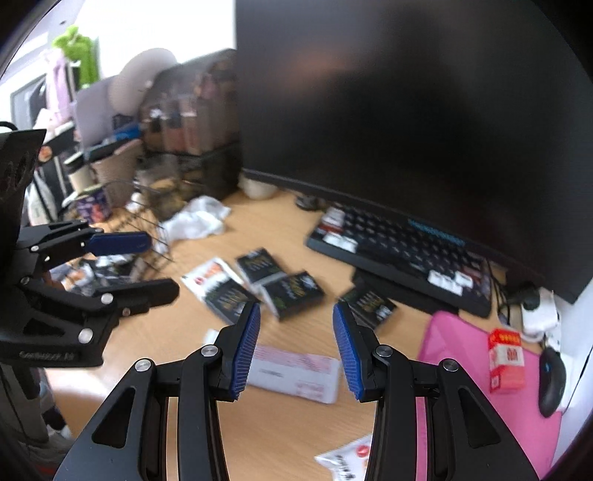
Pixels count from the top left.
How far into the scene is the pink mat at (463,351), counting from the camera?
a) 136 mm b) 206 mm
b

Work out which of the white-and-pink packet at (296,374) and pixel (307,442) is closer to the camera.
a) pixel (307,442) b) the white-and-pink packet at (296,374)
a

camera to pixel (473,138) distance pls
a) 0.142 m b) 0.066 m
a

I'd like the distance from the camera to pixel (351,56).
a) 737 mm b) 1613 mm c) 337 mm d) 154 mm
d

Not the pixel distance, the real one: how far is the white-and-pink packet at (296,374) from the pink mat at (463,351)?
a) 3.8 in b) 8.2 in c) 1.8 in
b

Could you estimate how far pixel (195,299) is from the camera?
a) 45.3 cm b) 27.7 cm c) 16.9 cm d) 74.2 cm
b

